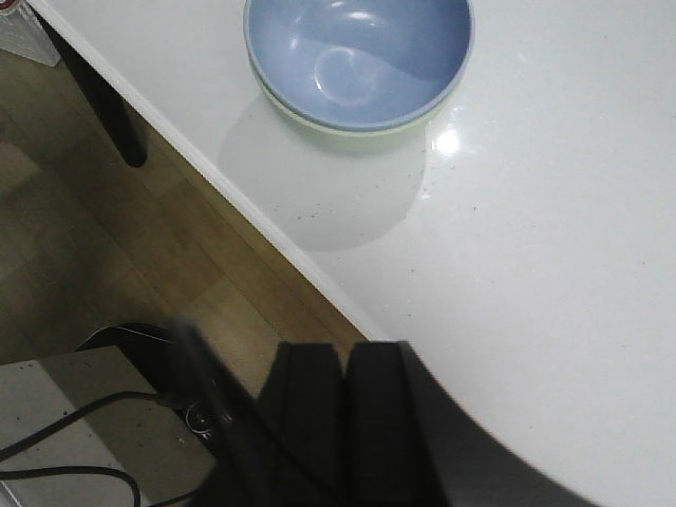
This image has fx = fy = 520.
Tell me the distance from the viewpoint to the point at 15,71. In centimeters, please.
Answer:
~133.5 cm.
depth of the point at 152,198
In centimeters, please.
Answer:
~121.2 cm.
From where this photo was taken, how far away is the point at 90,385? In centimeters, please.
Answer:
~72.4 cm.
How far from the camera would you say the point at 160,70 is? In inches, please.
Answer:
~14.8 in.
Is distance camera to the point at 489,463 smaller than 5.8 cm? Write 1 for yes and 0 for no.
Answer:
0
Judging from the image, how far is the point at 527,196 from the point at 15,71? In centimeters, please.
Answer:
~142.4 cm.
